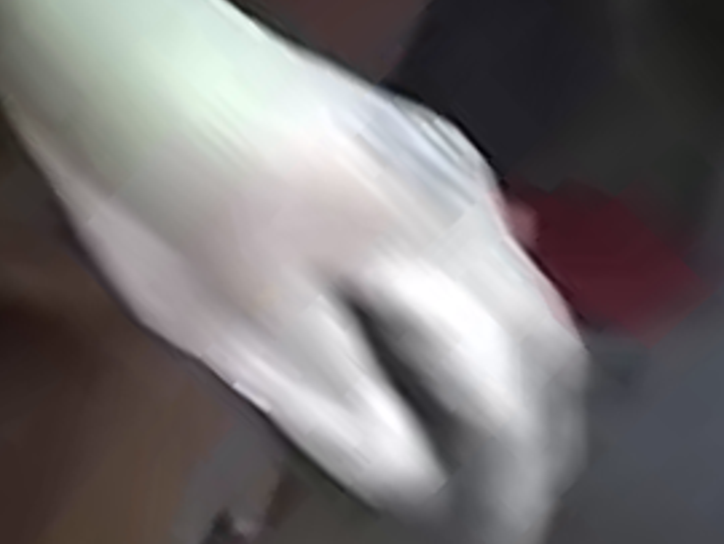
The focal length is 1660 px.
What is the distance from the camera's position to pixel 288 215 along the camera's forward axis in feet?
1.050

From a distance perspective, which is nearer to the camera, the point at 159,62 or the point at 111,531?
the point at 159,62

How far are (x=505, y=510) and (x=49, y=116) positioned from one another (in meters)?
0.122

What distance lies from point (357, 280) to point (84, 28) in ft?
0.235

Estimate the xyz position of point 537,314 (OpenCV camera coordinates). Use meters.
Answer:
(0.036, 0.009, 0.347)

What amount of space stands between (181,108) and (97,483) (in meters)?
0.263

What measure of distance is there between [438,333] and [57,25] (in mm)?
95

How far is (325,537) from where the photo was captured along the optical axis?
1004 millimetres

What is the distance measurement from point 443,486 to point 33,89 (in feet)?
0.383

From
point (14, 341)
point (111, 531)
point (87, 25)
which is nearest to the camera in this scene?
point (87, 25)

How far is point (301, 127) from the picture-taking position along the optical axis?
1.058 feet

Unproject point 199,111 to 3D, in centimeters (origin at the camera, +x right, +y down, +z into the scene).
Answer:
(-3.1, -3.1, 31.9)

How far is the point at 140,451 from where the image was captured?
0.567 meters

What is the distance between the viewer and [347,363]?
0.329m

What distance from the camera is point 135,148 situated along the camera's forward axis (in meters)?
0.319

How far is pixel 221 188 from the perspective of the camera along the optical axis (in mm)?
318

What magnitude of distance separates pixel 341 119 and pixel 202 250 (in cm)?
3.8

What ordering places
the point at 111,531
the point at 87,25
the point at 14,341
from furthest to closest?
the point at 111,531
the point at 14,341
the point at 87,25

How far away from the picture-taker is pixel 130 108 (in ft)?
1.044

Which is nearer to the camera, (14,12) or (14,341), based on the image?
(14,12)

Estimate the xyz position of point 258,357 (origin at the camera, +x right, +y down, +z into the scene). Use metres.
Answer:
(-0.020, 0.017, 0.324)

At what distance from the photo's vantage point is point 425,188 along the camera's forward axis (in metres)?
0.328

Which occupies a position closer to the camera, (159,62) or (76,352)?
(159,62)
